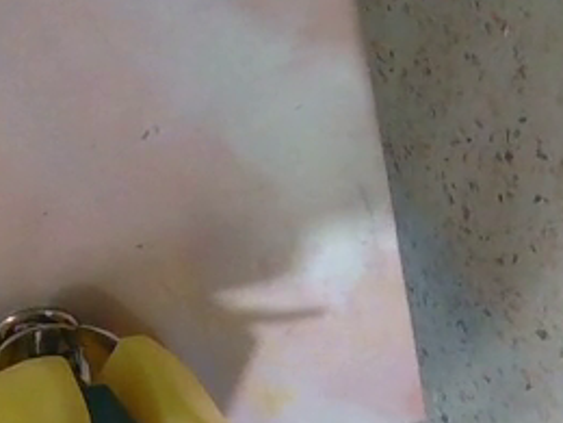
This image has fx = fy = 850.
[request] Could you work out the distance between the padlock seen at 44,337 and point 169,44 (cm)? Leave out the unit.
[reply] 5.0
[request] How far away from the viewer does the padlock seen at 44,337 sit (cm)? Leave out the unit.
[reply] 11.5
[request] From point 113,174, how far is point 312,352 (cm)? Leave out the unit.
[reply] 6.8
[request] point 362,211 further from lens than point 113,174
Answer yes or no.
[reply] yes
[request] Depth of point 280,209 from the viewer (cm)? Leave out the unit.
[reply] 11.5
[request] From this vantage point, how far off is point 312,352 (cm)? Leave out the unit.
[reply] 15.4
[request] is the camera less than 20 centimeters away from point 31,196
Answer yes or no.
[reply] yes
